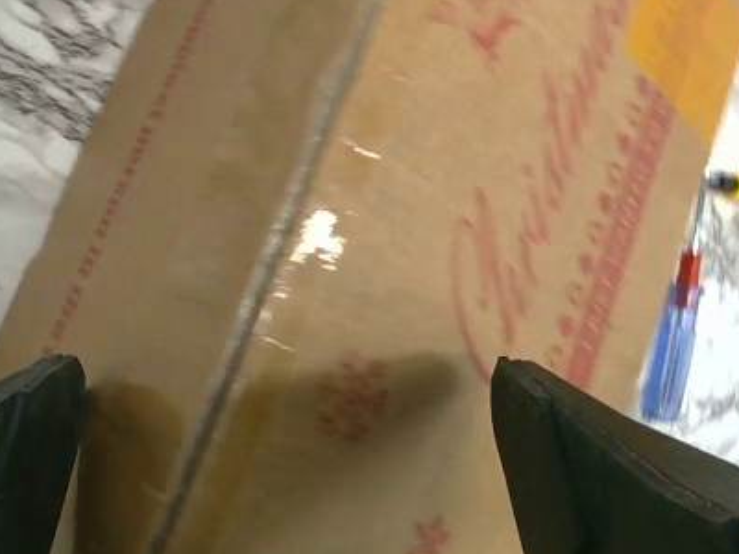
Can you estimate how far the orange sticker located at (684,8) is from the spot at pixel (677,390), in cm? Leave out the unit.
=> 37.3
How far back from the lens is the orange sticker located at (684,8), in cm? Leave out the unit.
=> 20.1
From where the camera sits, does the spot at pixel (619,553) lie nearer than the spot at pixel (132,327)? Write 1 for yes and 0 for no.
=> 1
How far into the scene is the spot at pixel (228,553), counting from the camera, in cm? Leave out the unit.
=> 12.4
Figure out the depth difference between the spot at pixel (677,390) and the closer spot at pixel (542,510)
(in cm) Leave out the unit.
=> 39.2
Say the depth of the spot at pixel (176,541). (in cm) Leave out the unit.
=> 11.8
